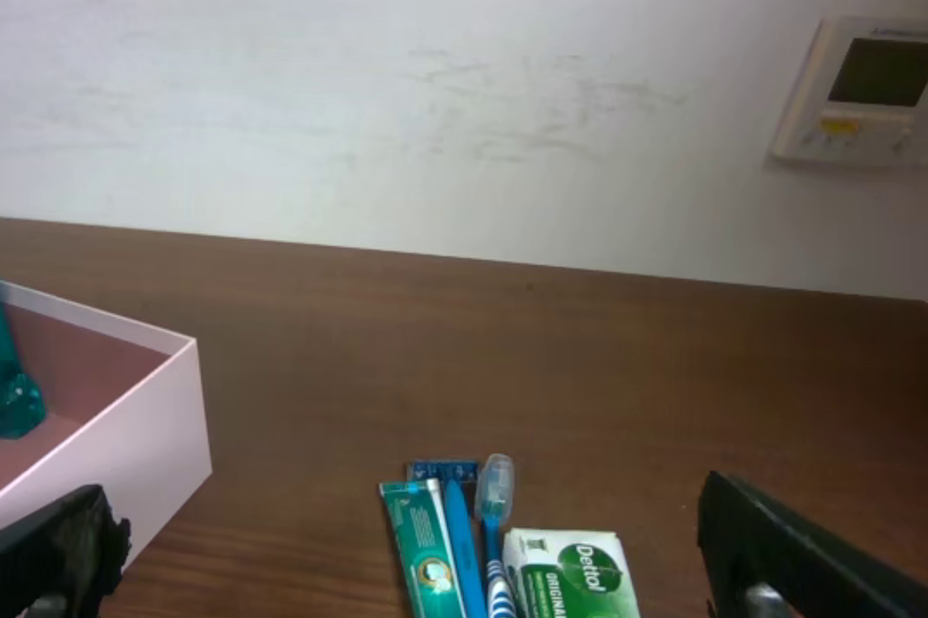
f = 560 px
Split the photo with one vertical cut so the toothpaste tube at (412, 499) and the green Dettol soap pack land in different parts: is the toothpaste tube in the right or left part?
Left
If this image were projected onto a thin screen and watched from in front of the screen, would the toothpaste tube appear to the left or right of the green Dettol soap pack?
Left
